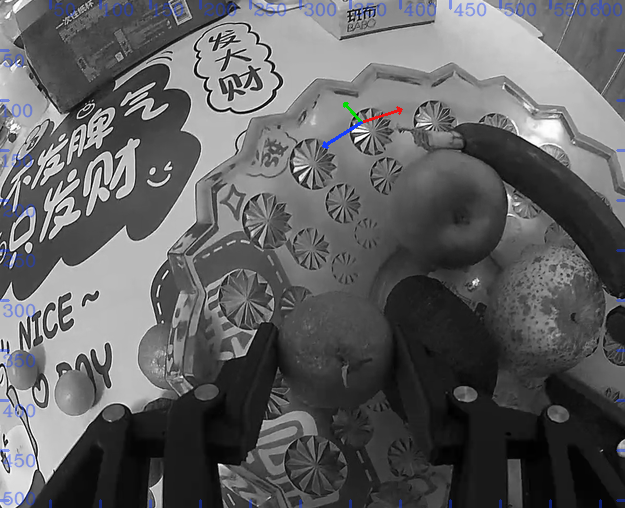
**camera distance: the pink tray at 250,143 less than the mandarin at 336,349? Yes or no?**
no

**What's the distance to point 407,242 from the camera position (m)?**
about 0.154 metres

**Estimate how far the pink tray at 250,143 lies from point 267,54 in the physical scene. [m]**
about 0.212 metres

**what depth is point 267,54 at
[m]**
about 0.296 metres

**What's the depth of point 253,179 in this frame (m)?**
about 0.158 metres

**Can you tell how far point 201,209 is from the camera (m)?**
about 0.142 metres

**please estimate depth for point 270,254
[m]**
about 0.163 metres

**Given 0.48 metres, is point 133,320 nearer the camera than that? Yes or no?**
yes

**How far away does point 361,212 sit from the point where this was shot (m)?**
about 0.188 metres

